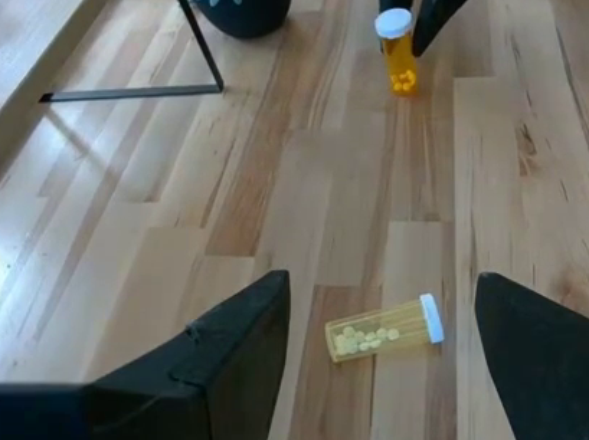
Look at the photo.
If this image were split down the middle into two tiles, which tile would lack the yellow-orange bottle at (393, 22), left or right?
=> left
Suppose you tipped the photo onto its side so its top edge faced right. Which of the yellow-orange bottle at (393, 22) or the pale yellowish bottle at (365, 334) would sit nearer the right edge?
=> the yellow-orange bottle
